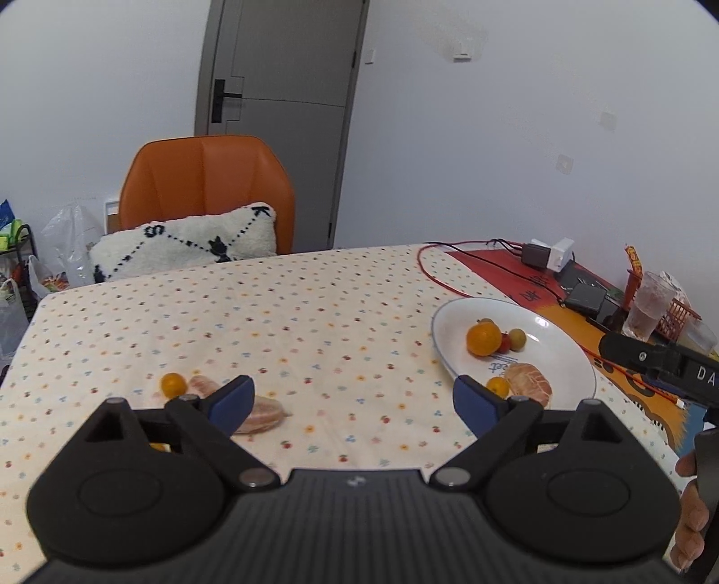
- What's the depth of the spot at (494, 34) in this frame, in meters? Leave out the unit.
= 0.836
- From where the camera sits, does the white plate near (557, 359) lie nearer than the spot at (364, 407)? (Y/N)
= N.
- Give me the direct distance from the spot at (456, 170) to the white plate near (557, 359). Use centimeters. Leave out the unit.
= 101.5
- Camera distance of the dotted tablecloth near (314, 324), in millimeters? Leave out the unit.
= 383
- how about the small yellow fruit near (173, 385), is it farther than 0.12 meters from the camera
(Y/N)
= Y.
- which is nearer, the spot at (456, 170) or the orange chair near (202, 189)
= orange chair near (202, 189)
